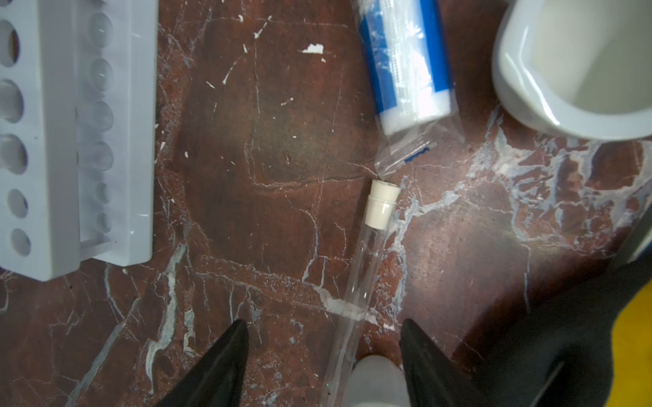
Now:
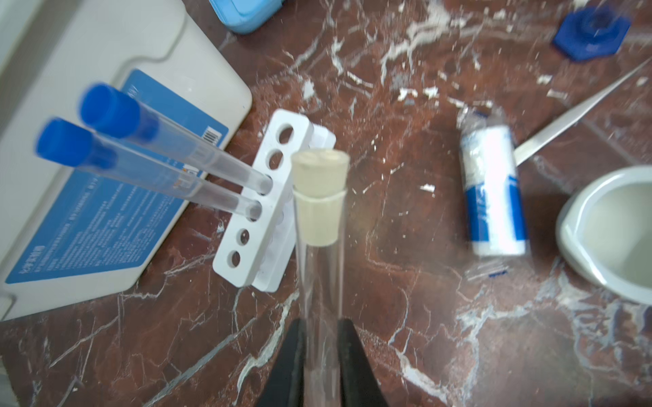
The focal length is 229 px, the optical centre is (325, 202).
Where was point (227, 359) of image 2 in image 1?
[124, 352]
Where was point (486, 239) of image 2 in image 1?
[394, 102]
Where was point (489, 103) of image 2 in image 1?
out of view
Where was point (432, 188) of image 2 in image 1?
[320, 49]
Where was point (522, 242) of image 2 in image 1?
[444, 94]
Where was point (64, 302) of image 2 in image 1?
out of view
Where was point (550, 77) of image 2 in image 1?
out of view
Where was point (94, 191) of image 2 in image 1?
out of view
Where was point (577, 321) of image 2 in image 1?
[515, 190]
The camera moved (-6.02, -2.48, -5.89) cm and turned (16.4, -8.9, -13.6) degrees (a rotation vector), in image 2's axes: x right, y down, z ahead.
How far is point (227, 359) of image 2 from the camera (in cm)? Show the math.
Match in image 1: (124, 352)
Lens distortion: small, but non-square pixels can throw off triangulation
Depth ≈ 23.0 cm
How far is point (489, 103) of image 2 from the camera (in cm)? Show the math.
Match in image 1: out of view, so can't triangulate
Depth ≈ 19.1 cm
